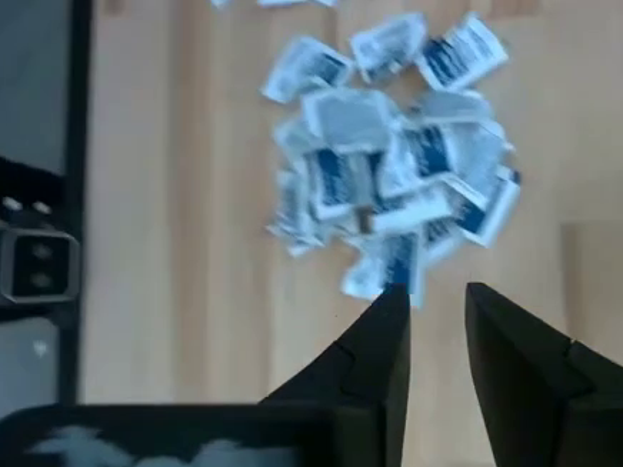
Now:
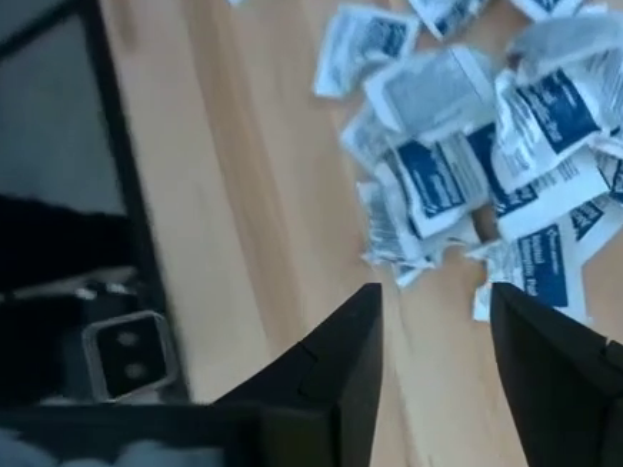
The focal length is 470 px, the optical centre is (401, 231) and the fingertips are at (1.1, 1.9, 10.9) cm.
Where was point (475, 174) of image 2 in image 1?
[365, 183]
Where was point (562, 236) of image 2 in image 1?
[418, 242]
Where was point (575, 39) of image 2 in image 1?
[453, 109]
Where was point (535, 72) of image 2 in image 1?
[420, 122]
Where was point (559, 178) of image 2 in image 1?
[422, 199]
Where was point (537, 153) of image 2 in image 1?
[409, 177]
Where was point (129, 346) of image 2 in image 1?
[41, 258]
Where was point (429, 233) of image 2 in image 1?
[323, 218]
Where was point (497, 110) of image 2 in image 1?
[389, 141]
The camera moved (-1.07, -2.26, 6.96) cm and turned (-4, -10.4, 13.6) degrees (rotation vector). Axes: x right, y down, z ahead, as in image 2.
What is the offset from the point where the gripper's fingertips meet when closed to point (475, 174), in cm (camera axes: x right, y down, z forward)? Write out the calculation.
In image 1: (365, 183)
Lens distortion: small
Without the rotation = (365, 183) rotated by (4, 10.4, -13.6) degrees = (436, 150)
Disparity in x = 436 - 475 = -39 px
Pixels from centre = 436 - 401 = 35 px
Depth = (focal length × move right - pixels from centre × move ahead) / disparity = (470 × (-1.07) - 35 × 6.96) / (-39) = (-502.9 - 243.6) / (-39) = -746.5 / (-39) = 19.1 cm
Right of the camera = (x - centre x) × depth / focal length = (475 - 401) × 19.1 / 470 = 3.0 cm
Down from the camera = (y - centre y) × depth / focal length = (174 - 231) × 19.1 / 470 = -2.3 cm
Offset = (right, down, depth) - fingertips = (3.0, -2.3, 19.1) - (1.1, 1.9, 10.9) = (1.9, -4.2, 8.2) cm
Between the fingers? no
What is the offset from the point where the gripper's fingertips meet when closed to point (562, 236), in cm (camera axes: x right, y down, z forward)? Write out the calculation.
In image 1: (418, 242)
Lens distortion: small
Without the rotation = (418, 242) rotated by (4, 10.4, -13.6) degrees = (502, 195)
Disparity in x = 502 - 562 = -60 px
Pixels from centre = 502 - 401 = 101 px
Depth = (focal length × move right - pixels from centre × move ahead) / disparity = (470 × (-1.07) - 101 × 6.96) / (-60) = (-502.9 - 702.96) / (-60) = -1205.86 / (-60) = 20.1 cm
Right of the camera = (x - centre x) × depth / focal length = (562 - 401) × 20.1 / 470 = 6.9 cm
Down from the camera = (y - centre y) × depth / focal length = (236 - 231) × 20.1 / 470 = 0.2 cm
Offset = (right, down, depth) - fingertips = (6.9, 0.2, 20.1) - (1.1, 1.9, 10.9) = (5.8, -1.7, 9.2) cm
Between the fingers? no
